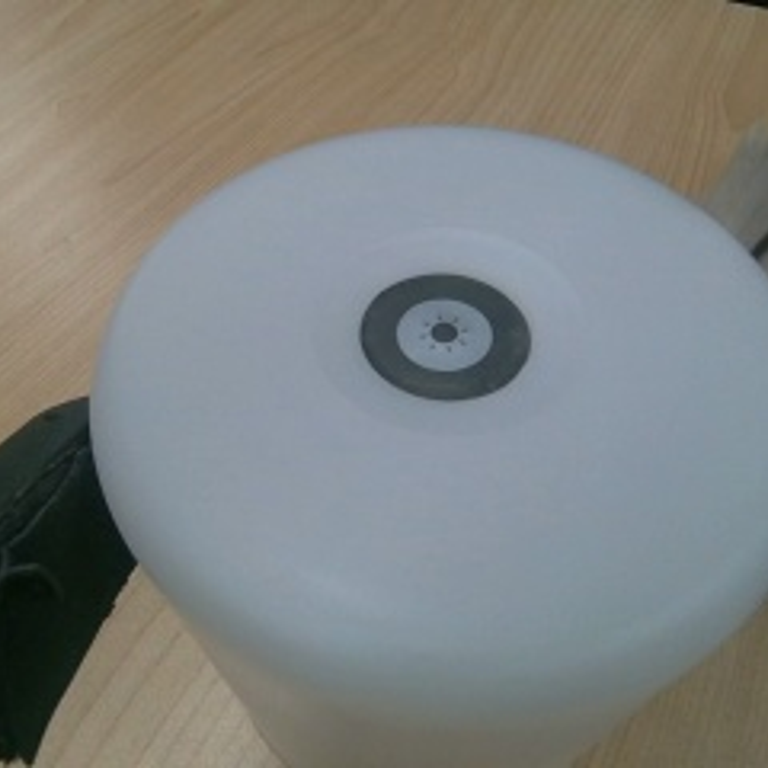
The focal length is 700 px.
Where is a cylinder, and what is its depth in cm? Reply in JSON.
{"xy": [449, 465], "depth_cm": 6.0}
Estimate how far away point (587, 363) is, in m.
0.07
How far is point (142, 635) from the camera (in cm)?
17.8
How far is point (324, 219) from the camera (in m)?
0.08
